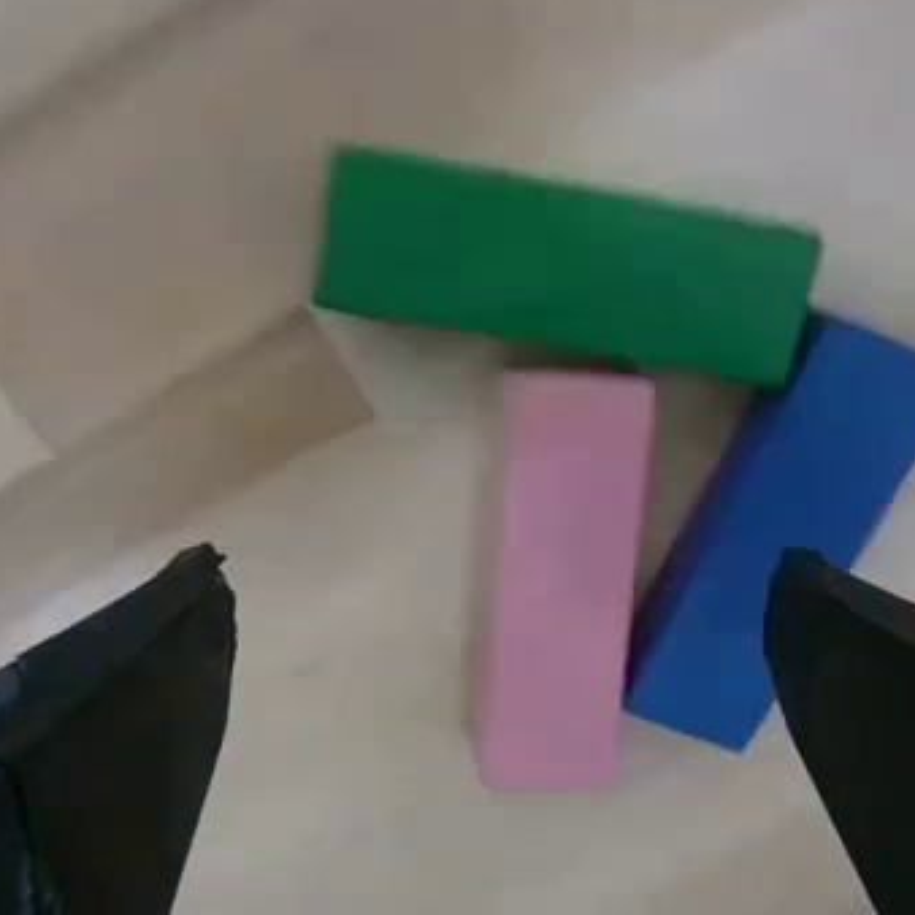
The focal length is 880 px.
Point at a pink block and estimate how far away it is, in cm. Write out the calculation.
Pixel: (575, 453)
Opposite edges: (496, 577), (631, 588)
Apparent size = √((631 - 496)² + (588 - 577)²) = 135 px
Physical size ≈ 2.2 cm
Distance = focal length × physical size / apparent size = 880 × 2.2 / 135 = 14.3 cm
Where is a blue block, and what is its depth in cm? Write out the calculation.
Pixel: (829, 439)
Opposite edges: (663, 724), (889, 339)
Apparent size = √((889 - 663)² + (724 - 339)²) = 446 px
Physical size ≈ 7.3 cm
Distance = focal length × physical size / apparent size = 880 × 7.3 / 446 = 14.4 cm
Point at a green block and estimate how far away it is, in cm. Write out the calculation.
Pixel: (583, 269)
Opposite edges: (329, 225), (804, 310)
Apparent size = √((804 - 329)² + (310 - 225)²) = 483 px
Physical size ≈ 7.2 cm
Distance = focal length × physical size / apparent size = 880 × 7.2 / 483 = 13.1 cm
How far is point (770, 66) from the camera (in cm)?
13.7
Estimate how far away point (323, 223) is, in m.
0.142
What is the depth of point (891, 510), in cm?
15.7
